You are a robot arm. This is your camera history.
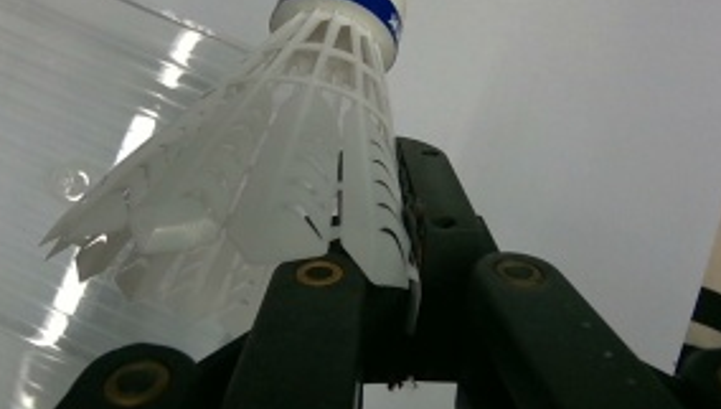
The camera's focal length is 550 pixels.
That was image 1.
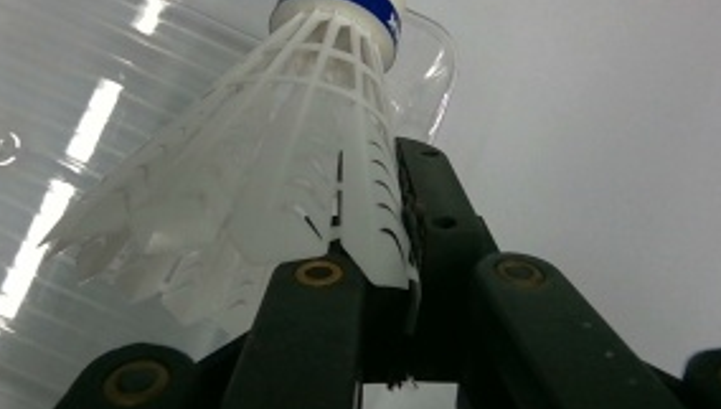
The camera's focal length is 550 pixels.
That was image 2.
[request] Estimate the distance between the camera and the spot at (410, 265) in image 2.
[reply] 3.4 in.
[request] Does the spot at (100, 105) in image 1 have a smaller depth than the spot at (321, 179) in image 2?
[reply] Nope.
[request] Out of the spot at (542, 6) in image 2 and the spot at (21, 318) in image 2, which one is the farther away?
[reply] The spot at (542, 6) in image 2.
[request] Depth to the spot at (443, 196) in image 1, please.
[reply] 3.8 in.
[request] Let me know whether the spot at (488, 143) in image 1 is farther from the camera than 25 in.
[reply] Nope.
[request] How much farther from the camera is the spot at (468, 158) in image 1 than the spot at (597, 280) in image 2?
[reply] 2.2 in.
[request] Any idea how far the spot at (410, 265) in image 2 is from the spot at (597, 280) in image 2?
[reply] 6.5 in.
